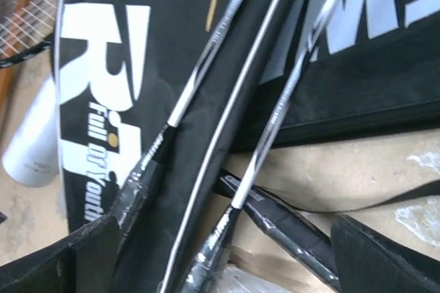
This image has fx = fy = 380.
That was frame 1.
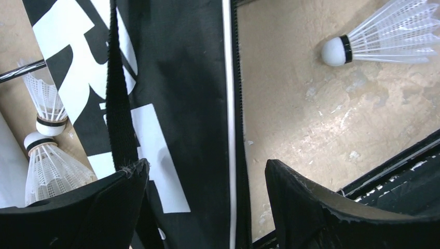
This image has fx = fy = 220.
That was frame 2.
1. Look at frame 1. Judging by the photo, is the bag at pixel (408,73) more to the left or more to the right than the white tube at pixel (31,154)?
Right.
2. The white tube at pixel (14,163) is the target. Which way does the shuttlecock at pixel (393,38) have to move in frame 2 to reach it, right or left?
Left.
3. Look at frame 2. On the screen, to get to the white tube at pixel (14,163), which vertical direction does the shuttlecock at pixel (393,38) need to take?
Down.
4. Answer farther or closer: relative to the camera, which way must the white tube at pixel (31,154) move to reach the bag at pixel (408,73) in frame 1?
Closer.
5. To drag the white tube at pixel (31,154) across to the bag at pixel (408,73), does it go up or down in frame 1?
Up.
